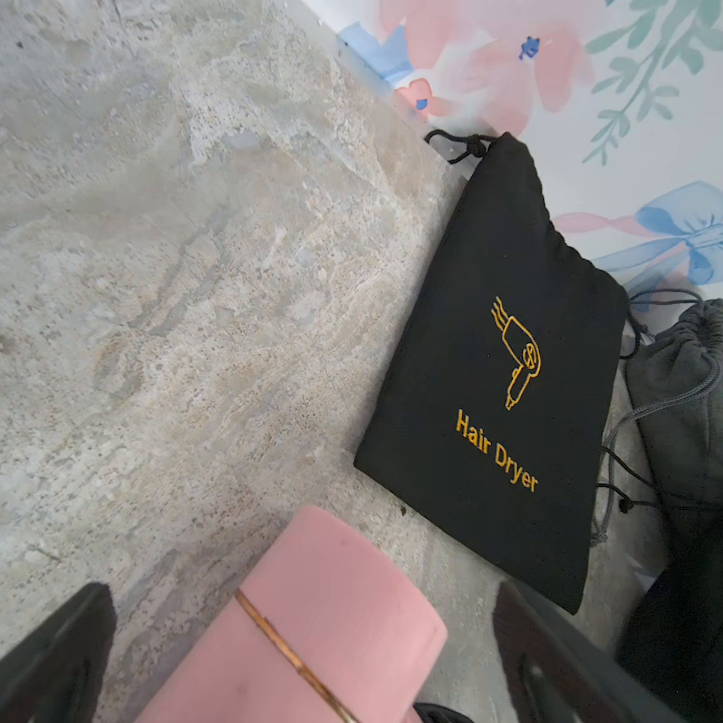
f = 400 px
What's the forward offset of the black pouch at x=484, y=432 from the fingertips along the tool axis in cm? 15.1 centimetres
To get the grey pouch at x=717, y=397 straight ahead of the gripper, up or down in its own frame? Down
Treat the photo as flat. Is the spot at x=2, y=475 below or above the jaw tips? Above
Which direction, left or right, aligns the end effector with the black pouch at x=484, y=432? Right
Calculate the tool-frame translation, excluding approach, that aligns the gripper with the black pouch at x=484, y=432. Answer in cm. Right: 11.4 centimetres; down: 6.3 centimetres
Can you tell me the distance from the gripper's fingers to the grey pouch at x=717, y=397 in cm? 38.8 centimetres
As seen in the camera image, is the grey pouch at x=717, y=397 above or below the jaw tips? Above
